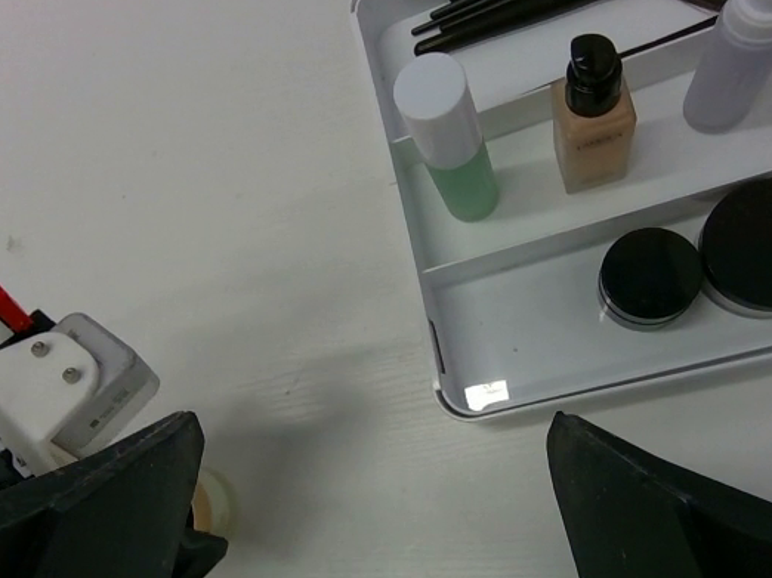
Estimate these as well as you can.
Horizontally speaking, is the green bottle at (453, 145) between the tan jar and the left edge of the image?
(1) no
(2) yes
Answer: (1) no
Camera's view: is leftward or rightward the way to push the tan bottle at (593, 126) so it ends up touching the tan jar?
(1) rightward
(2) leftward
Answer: (2) leftward
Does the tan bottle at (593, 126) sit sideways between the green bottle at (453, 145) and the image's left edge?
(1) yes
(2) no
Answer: (2) no
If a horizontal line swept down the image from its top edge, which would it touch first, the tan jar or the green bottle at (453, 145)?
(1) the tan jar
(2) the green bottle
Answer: (2) the green bottle
